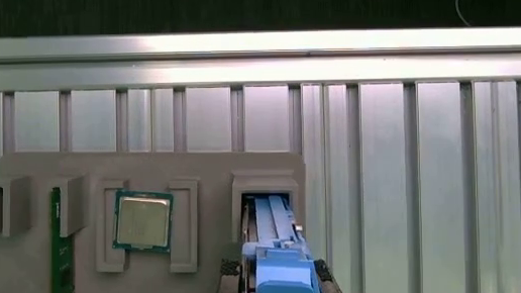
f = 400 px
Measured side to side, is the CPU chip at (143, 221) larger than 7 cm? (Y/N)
N

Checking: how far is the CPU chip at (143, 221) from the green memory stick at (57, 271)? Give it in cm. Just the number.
6.0

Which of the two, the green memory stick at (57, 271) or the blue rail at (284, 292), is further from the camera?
green memory stick

